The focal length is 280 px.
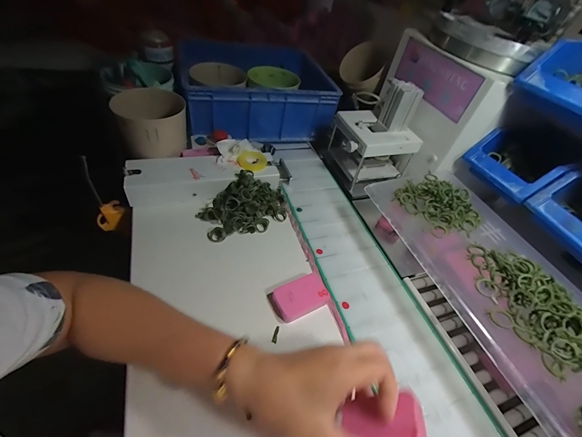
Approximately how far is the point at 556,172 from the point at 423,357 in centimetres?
31.9

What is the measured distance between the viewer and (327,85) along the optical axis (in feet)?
2.05

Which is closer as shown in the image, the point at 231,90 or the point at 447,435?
the point at 447,435

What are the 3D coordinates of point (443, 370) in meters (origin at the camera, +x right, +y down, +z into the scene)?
(0.190, 0.190, 0.350)

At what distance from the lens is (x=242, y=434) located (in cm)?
28.3

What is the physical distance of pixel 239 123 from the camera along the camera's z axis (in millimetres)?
599

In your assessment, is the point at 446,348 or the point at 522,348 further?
the point at 446,348

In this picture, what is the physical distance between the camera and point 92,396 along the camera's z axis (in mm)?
358

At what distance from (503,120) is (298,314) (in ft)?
1.46

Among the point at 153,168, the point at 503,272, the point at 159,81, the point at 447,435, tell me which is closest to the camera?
the point at 447,435

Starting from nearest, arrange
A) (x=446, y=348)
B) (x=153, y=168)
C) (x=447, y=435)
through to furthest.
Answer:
(x=447, y=435), (x=446, y=348), (x=153, y=168)

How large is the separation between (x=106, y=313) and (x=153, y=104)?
377mm

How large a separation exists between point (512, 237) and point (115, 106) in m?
0.66

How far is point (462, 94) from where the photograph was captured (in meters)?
0.47

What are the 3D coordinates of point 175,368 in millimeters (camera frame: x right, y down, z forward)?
(-111, 144, 270)

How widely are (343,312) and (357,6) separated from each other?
117.1cm

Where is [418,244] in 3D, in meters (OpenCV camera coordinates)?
(0.170, 0.034, 0.375)

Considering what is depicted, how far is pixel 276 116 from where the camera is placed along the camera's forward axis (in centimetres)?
61.3

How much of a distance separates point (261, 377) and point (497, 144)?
510 mm

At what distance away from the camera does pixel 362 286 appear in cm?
41.6

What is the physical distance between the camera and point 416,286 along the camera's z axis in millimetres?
446

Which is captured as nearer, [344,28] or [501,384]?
[501,384]

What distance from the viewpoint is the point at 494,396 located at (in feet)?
1.15
